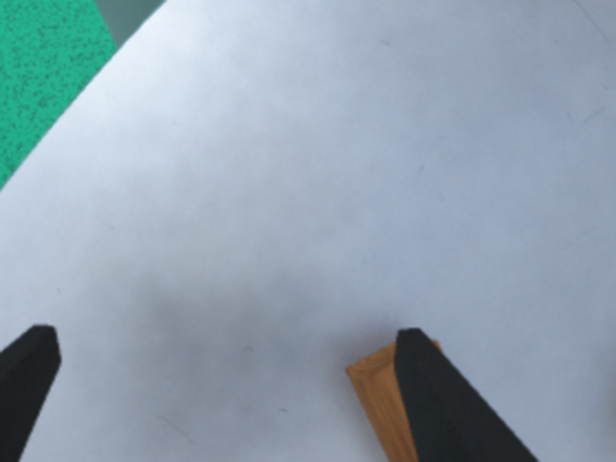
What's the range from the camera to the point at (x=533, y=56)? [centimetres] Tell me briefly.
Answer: Along the camera's viewing axis, the point at (x=533, y=56) is 20.3 centimetres out.
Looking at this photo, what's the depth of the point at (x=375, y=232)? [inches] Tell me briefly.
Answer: The range from the camera to the point at (x=375, y=232) is 7.4 inches.
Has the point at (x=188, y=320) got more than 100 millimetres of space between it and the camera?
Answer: yes
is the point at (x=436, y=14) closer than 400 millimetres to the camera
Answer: yes
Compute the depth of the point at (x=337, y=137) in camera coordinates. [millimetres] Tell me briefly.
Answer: From where the picture was taken, the point at (x=337, y=137) is about 189 millimetres away.
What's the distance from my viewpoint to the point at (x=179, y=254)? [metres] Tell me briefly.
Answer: The point at (x=179, y=254) has a depth from the camera of 0.179 metres.
